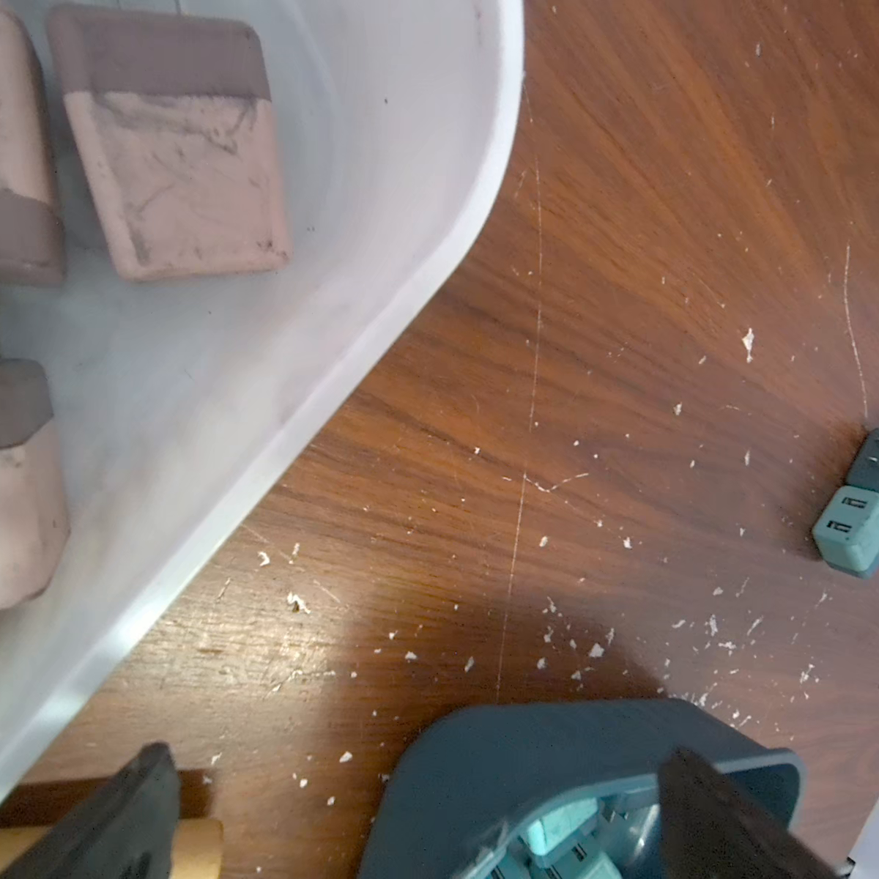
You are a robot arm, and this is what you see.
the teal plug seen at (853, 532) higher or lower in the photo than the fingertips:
Higher
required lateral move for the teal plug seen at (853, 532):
Right
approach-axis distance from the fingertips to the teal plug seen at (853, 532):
8 inches
